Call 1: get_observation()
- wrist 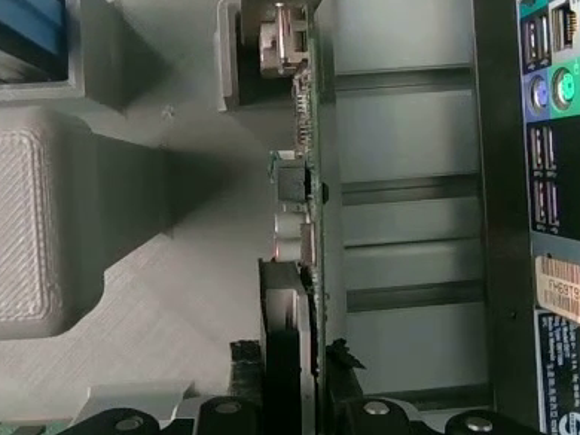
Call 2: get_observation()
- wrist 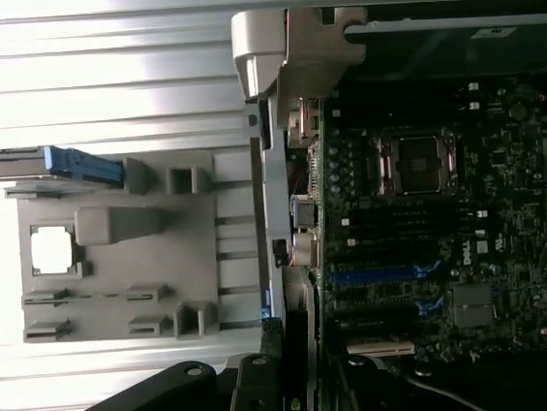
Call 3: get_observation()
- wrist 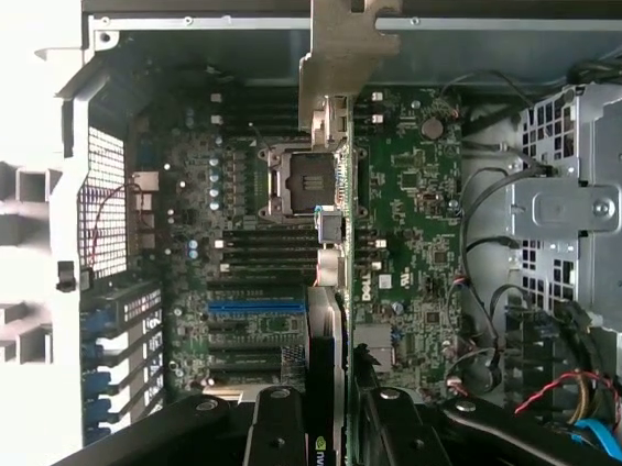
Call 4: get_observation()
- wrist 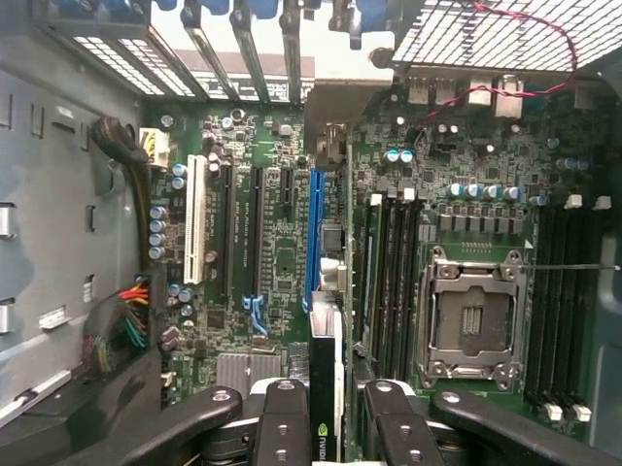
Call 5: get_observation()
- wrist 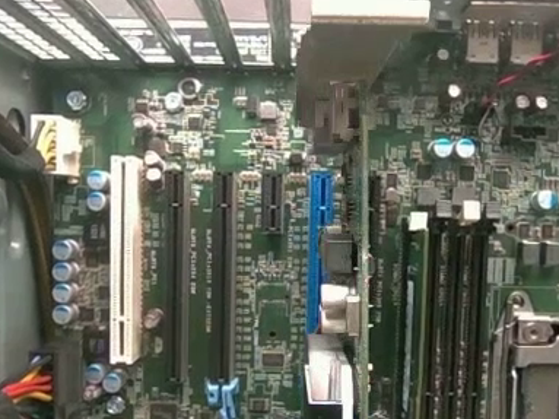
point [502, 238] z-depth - 246 mm
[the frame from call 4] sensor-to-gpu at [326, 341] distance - 122 mm
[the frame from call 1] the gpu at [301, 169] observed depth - 138 mm
